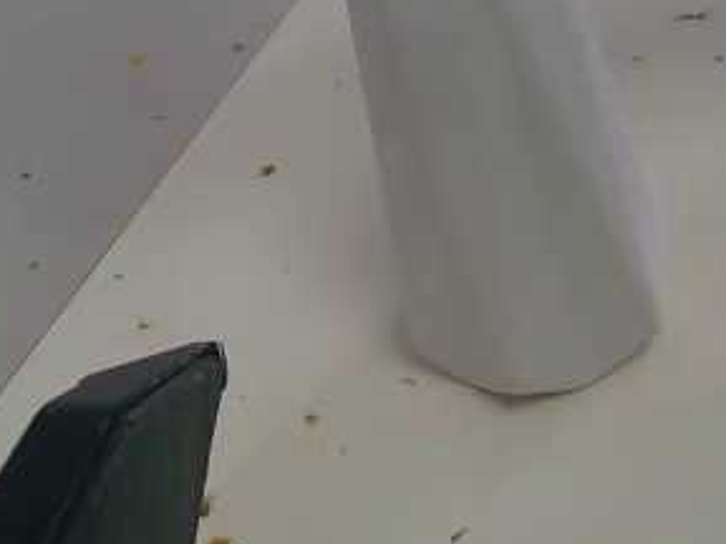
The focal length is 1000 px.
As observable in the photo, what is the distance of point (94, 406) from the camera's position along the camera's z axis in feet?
0.266

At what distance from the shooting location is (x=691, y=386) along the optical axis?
25.7cm

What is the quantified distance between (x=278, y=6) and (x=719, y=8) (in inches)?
9.13

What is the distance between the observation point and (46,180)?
0.461 metres

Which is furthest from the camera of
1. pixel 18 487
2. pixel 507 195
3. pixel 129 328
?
pixel 129 328

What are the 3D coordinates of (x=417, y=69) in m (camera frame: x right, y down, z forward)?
(0.012, -0.044, 0.218)

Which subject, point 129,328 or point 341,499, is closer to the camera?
point 341,499

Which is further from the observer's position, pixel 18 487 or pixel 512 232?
pixel 512 232

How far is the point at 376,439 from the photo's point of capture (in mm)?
280

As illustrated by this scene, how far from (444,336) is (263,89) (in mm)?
229

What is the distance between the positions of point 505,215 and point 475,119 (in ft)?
0.085

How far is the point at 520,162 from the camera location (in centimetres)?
22.7

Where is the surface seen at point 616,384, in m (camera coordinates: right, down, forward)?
(0.069, 0.031, 0.266)

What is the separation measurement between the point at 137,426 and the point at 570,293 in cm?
18.3

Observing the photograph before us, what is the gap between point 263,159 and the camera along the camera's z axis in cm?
41.8

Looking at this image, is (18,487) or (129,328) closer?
(18,487)

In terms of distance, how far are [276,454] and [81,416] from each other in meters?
0.213

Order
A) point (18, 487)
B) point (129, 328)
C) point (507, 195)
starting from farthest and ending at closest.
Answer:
point (129, 328) > point (507, 195) > point (18, 487)

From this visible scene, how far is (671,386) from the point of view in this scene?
259mm

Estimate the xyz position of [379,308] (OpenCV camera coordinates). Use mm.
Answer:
(6, 12, 322)

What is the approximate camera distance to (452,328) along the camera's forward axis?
26.4 centimetres

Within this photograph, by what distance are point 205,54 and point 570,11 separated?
318 millimetres

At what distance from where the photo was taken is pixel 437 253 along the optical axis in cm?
24.9
